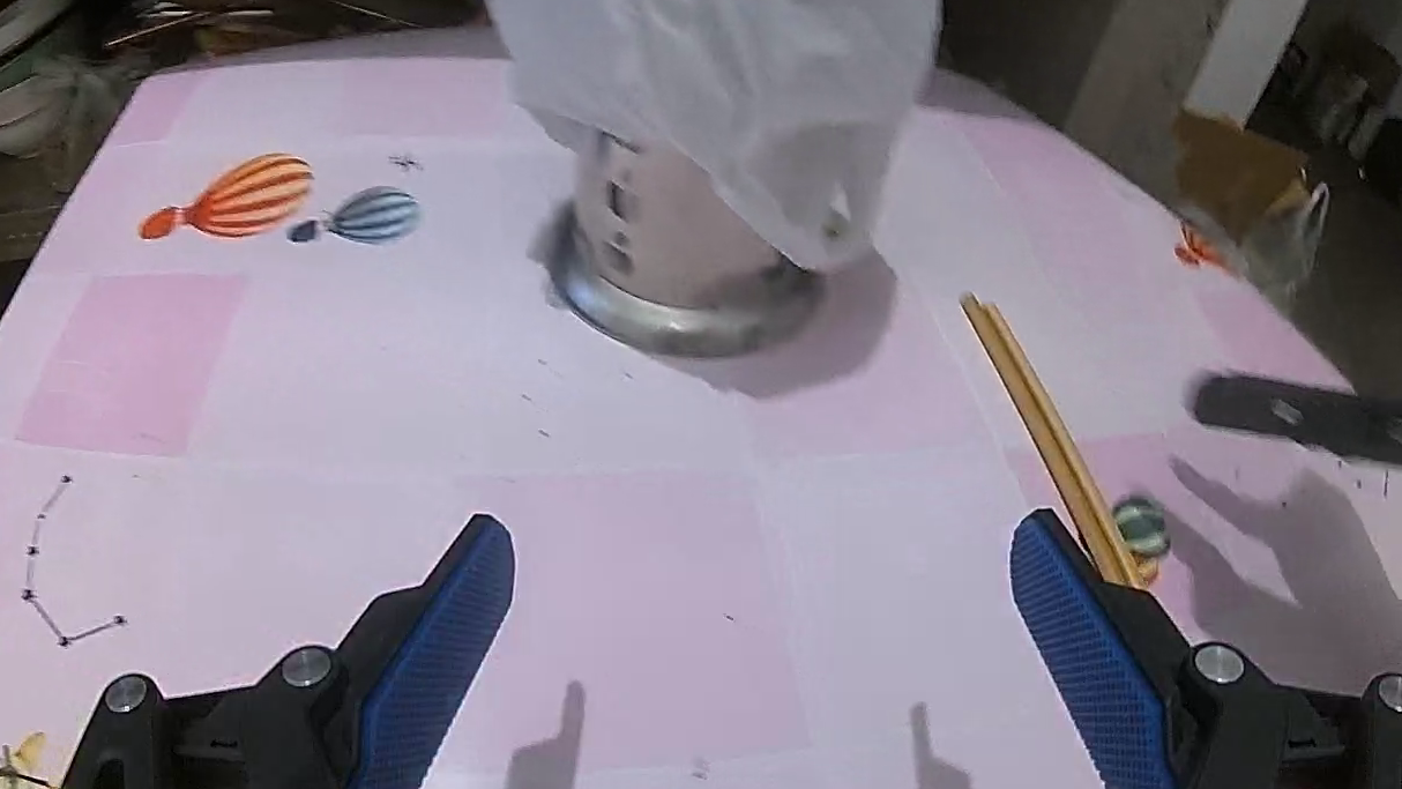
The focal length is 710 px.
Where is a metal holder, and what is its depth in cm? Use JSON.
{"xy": [654, 261], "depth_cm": 25.2}
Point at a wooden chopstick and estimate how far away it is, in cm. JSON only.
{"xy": [1026, 391], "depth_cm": 29.0}
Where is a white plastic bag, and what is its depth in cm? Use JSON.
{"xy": [757, 31], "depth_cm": 17.2}
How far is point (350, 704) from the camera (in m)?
0.065
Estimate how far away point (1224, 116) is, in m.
1.239
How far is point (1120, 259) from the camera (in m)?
0.393
